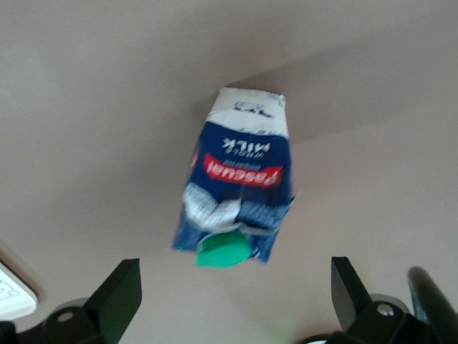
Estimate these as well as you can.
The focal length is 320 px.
**Question:** What's the left-right, up-down, front-back correction to get the jaws on the red label located at (267, 177)? I need it in millimeters.
**Answer:** 18 right, 31 up and 61 forward

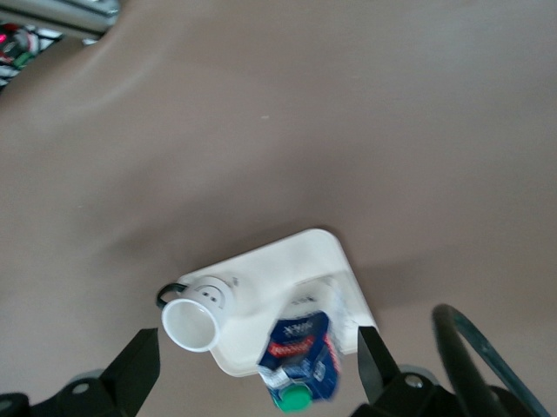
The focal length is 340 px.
**Question:** What's the left-right, up-down, front-back correction to get the jaws on the red label located at (279, 351)? I need it in millimeters.
**Answer:** 12 right, 114 down and 184 forward

